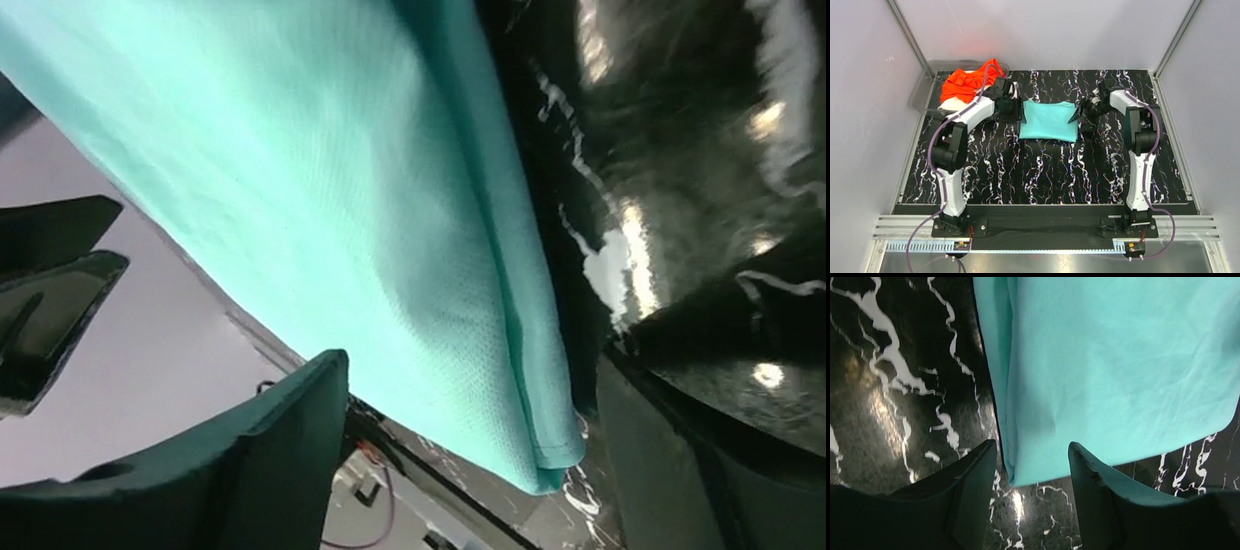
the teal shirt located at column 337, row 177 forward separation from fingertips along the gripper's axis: 2.6cm
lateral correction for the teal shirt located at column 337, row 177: left
